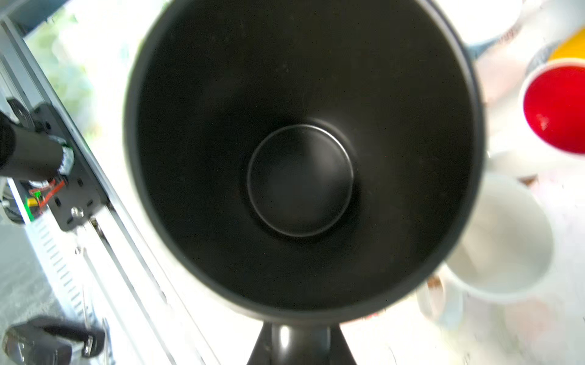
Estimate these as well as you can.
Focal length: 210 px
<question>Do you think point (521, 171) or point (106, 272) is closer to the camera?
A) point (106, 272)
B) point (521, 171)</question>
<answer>B)</answer>
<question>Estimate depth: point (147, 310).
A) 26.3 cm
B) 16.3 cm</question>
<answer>A)</answer>
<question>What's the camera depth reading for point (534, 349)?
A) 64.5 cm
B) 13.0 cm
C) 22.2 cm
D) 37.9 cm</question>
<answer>C)</answer>
